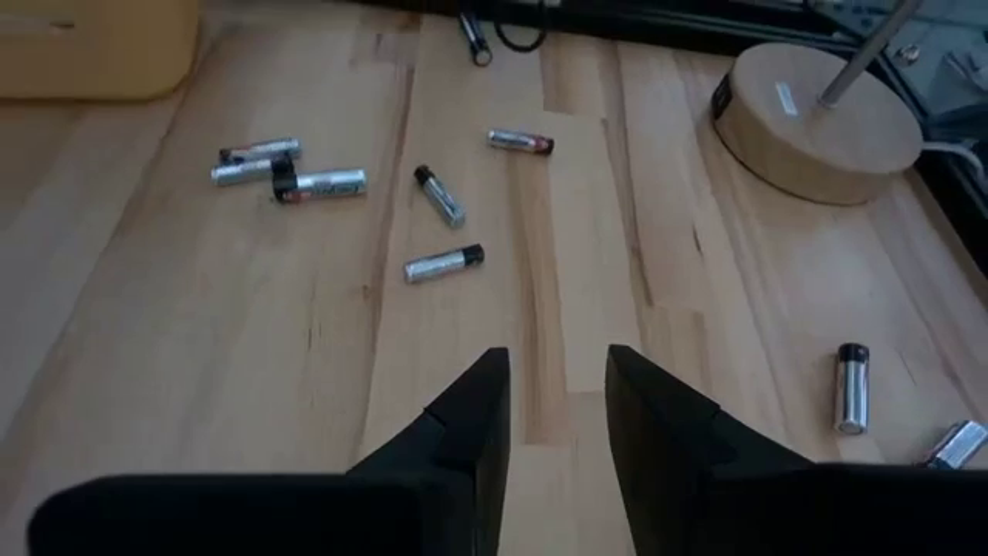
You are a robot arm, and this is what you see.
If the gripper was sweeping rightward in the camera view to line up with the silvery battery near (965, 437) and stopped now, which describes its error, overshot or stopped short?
stopped short
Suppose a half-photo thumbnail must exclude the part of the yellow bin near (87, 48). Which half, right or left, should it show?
right
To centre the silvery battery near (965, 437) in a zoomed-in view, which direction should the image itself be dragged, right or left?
left
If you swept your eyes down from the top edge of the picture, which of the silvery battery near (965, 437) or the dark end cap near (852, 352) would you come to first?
the dark end cap
